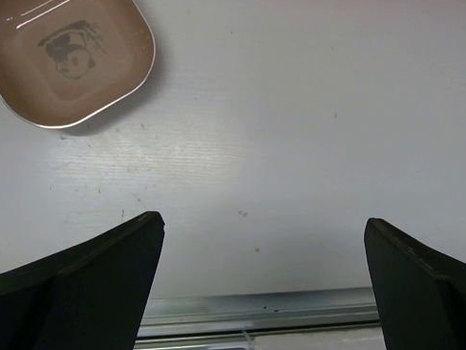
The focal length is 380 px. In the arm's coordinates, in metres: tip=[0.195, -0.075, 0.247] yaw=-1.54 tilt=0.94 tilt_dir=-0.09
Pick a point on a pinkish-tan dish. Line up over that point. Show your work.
Pinkish-tan dish: pixel (64, 38)
Going straight down, the gripper lands at: (232, 207)
Offset right in the picture ≈ -0.165 m
Offset up in the picture ≈ 0.160 m
Picture right, in the arm's axes = (cos(yaw), sin(yaw)) = (cos(-1.54), sin(-1.54)) = (0.031, -1.000)
Picture up, in the arm's axes = (-sin(yaw), cos(yaw)) = (1.000, 0.031)
Move = offset right × picture right + offset up × picture up = -0.165 × (0.031, -1.000) + 0.160 × (1.000, 0.031) = (0.155, 0.170) m
Target = tip + move = (0.195, -0.075) + (0.155, 0.170) = (0.350, 0.095) m
Distance to move = √(0.155² + 0.170²) = 0.230 m
Lined up already (within 0.02 m)? 0.230 ≥ 0.02, so no
